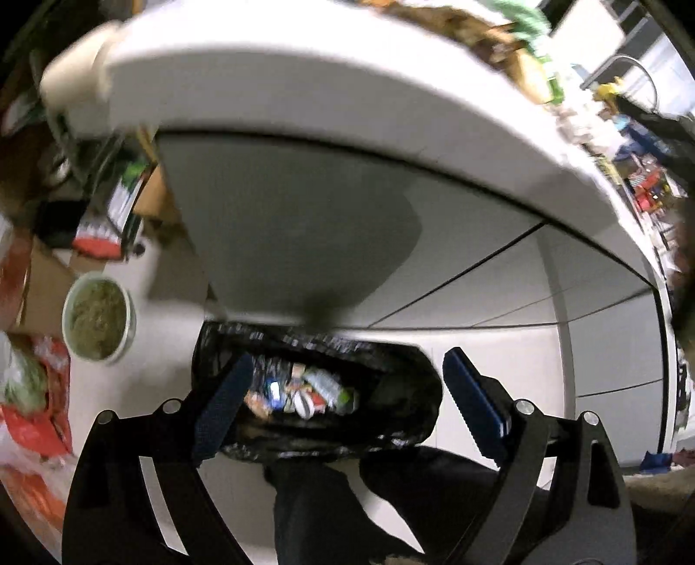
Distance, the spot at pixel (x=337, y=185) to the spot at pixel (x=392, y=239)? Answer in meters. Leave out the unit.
0.105
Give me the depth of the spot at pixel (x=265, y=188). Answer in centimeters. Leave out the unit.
19.1
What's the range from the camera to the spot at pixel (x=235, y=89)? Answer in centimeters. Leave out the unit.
8.6
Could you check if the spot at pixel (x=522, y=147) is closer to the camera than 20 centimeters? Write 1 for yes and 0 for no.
1
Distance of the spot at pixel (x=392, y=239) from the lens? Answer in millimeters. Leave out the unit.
279
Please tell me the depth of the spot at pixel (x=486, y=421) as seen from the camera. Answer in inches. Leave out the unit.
2.8
